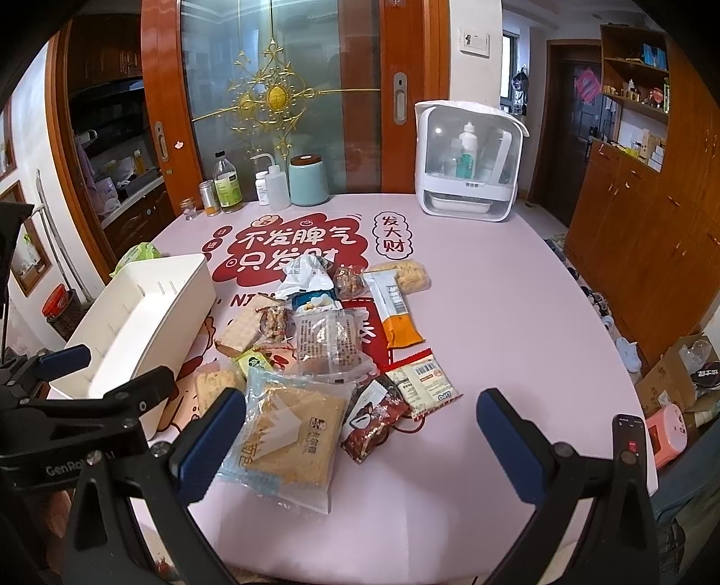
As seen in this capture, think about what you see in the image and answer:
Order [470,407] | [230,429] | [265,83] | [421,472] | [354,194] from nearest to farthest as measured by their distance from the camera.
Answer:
[230,429] → [421,472] → [470,407] → [265,83] → [354,194]

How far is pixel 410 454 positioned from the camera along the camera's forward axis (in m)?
0.266

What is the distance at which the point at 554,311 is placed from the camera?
0.409m

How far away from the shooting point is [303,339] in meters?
0.335

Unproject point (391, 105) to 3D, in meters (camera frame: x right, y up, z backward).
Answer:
(0.085, 0.570, -0.612)

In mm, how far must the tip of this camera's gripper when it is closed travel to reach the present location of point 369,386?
181

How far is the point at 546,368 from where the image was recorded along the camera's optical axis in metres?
0.329

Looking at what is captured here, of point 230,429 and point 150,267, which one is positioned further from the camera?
point 150,267

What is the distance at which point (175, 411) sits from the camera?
11.65 inches

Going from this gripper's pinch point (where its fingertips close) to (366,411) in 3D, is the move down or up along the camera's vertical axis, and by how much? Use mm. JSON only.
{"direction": "down", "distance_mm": 72}

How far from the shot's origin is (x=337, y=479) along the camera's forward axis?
24.9 centimetres

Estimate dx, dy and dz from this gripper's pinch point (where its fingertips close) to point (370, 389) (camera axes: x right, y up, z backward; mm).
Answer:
(9, -53, -170)

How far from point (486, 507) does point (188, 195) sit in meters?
1.114

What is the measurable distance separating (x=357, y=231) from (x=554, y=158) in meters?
3.084

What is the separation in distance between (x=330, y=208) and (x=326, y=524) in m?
0.700

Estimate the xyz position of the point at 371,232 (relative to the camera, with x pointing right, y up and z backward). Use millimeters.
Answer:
(24, 173, -601)

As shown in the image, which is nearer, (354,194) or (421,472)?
(421,472)

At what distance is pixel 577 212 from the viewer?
61.44 inches

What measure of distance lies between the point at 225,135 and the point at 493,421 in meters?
0.957

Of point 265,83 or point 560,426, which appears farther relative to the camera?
point 265,83

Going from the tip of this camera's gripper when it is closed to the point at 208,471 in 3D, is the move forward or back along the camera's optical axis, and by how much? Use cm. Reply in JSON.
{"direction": "back", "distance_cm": 5.8}

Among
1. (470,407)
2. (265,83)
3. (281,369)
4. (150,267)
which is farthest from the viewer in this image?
(265,83)

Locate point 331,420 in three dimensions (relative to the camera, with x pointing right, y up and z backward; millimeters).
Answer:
(-31, -115, -271)

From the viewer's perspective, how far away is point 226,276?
19.93 inches

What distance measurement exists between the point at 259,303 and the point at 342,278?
14.0 centimetres

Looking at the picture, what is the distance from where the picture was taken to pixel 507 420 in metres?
0.082

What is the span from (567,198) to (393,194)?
263.9 cm
